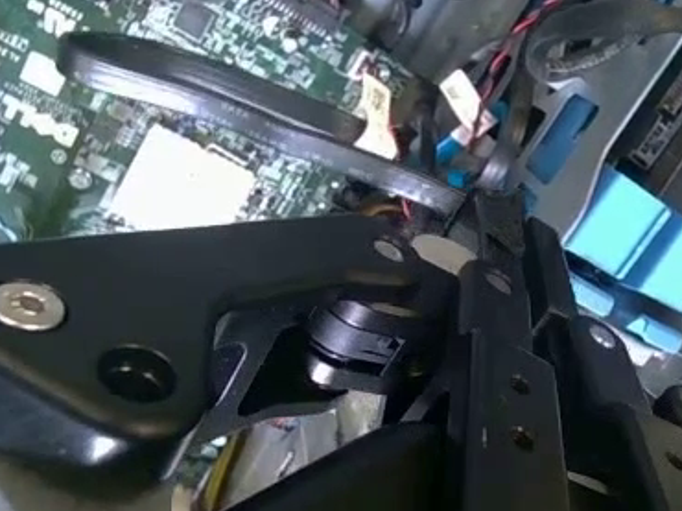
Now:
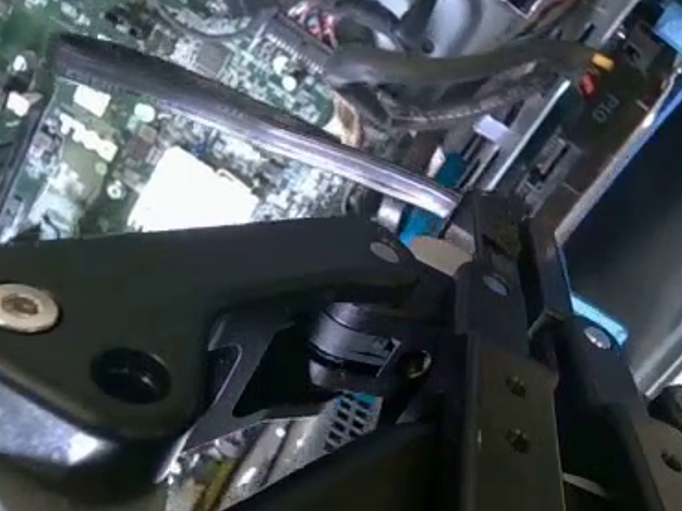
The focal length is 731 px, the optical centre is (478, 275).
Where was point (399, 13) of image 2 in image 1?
out of view
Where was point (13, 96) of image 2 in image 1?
out of view
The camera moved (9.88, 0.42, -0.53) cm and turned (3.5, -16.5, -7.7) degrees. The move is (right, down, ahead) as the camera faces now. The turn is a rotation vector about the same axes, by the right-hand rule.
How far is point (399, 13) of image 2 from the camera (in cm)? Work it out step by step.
In image 1: out of view, so can't triangulate
Depth by eye ≈ 30.0 cm
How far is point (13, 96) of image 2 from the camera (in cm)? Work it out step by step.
In image 1: out of view, so can't triangulate
Depth by eye ≈ 29.3 cm
